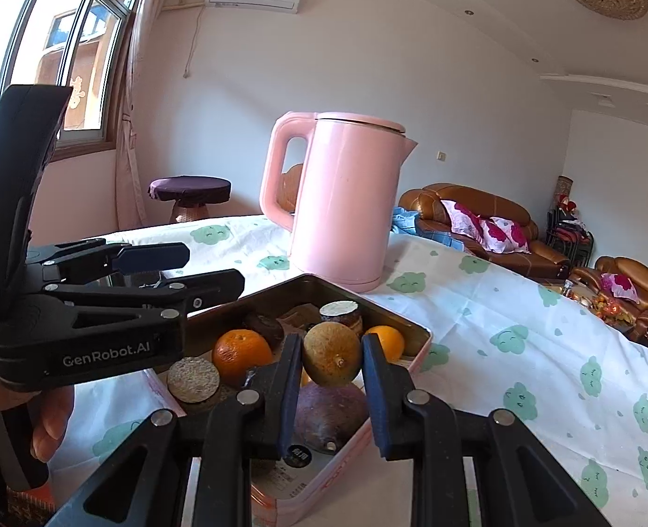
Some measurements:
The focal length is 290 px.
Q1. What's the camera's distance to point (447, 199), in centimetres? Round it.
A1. 251

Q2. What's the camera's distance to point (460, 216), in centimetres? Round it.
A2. 227

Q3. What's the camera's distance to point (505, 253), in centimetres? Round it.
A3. 229

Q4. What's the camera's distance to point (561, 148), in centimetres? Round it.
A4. 299

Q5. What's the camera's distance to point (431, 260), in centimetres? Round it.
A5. 43

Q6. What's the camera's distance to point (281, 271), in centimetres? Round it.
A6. 40

